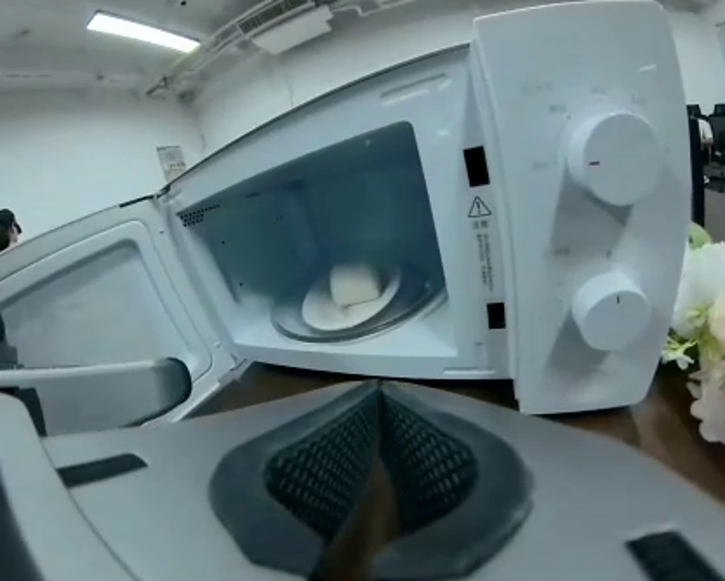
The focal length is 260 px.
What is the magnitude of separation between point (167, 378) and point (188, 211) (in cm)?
22.6

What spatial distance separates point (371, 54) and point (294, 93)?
3.947 feet

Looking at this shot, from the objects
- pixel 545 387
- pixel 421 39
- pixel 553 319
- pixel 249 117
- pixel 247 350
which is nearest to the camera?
pixel 553 319

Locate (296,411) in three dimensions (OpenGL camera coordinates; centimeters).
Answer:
(-2.2, -4.0, -8.5)

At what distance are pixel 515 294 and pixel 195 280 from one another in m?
0.335

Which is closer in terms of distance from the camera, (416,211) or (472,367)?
(472,367)

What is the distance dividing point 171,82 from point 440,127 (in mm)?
5055

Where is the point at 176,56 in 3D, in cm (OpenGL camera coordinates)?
(-253.6, 291.8, -226.6)

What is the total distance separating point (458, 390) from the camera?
22.5 centimetres

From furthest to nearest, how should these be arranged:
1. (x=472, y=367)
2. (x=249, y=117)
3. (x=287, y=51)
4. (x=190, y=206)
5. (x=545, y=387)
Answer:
(x=249, y=117) → (x=287, y=51) → (x=190, y=206) → (x=472, y=367) → (x=545, y=387)

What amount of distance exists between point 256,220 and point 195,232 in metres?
0.117

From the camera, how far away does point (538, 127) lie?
8.6cm

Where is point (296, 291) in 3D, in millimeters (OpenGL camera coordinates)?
(-107, -2, -425)

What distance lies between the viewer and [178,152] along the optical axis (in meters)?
3.303

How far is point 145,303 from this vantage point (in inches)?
10.26

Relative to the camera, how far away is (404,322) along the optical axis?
0.273m

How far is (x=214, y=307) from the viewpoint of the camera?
318 mm

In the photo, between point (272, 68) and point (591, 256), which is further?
point (272, 68)

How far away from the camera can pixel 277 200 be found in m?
0.433

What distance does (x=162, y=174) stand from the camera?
3169 millimetres

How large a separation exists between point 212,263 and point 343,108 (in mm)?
262

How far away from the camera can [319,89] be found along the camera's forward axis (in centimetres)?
298.2

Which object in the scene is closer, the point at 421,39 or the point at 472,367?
the point at 472,367
